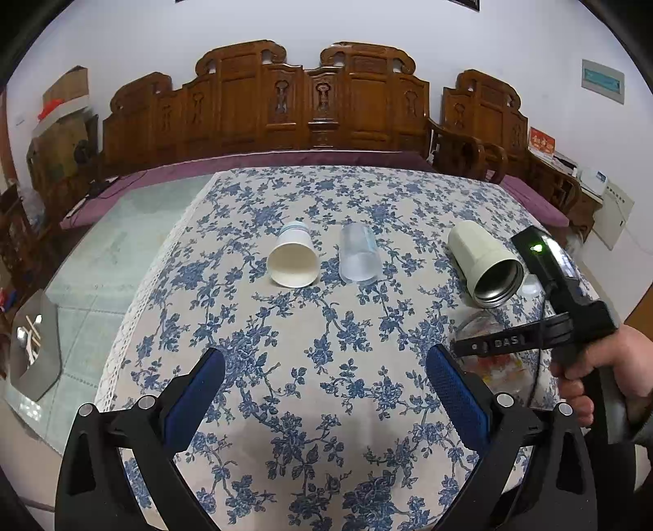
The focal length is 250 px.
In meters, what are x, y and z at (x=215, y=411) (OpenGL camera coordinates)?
(-0.114, -0.138, -0.215)

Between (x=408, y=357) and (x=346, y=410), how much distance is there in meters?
0.097

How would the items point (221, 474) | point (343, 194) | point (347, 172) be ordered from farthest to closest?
point (347, 172), point (343, 194), point (221, 474)

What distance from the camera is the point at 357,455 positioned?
192 mm

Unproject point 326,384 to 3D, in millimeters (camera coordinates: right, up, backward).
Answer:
(0, -111, -245)

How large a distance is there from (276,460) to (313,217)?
0.409 metres

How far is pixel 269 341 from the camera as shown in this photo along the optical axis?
281 mm

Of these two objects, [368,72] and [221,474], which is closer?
[221,474]

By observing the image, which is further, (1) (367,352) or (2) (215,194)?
(2) (215,194)

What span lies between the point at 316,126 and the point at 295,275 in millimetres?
1153

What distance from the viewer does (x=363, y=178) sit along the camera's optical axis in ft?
2.083

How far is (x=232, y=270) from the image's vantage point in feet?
1.193

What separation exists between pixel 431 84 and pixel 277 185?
4.064 feet

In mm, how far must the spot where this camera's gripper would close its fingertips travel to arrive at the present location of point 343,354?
153

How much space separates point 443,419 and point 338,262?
0.265 meters

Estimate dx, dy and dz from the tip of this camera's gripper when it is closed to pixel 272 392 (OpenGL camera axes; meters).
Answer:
(-0.056, -0.084, -0.105)

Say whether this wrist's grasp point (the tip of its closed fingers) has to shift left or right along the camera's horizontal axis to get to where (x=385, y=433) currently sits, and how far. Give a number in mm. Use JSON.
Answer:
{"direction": "right", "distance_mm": 58}

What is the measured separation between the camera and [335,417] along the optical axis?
0.220 meters

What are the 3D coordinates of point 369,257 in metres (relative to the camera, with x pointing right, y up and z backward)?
(0.057, 0.026, -0.329)

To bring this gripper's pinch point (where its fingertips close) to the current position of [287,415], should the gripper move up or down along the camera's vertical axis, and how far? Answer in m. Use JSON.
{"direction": "down", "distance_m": 0.101}

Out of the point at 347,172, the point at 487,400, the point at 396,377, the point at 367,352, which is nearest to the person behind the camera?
the point at 487,400

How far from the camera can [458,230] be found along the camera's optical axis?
1.203 feet

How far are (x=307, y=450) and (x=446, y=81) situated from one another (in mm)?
1719

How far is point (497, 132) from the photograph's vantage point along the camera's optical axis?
1.132 metres

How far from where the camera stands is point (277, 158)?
1.084 meters

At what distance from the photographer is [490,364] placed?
255mm
